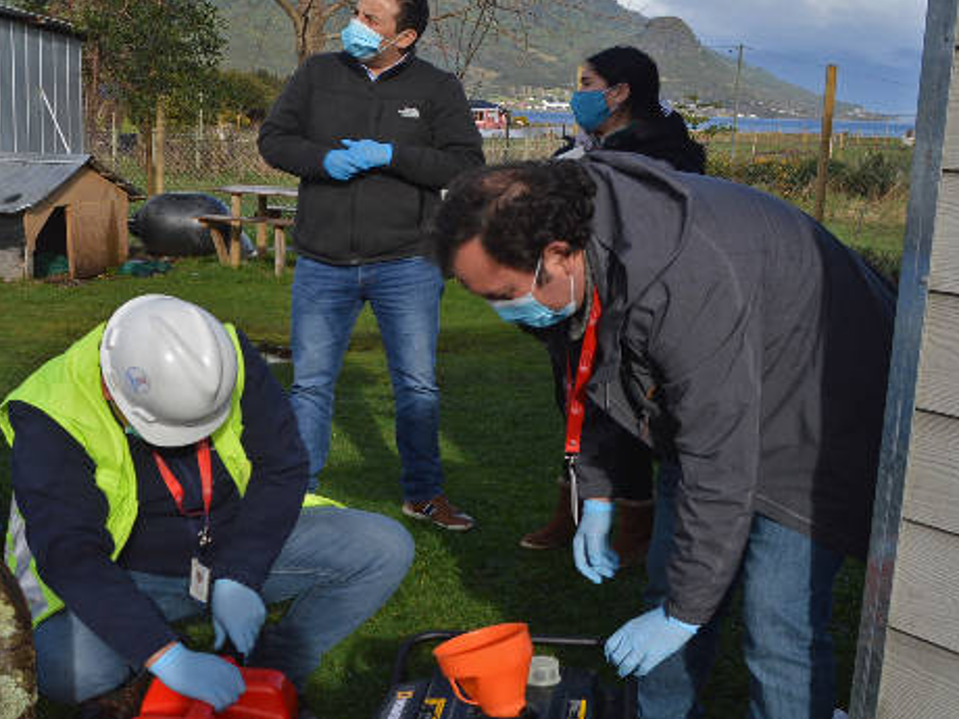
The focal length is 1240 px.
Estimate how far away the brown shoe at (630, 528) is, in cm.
465.2
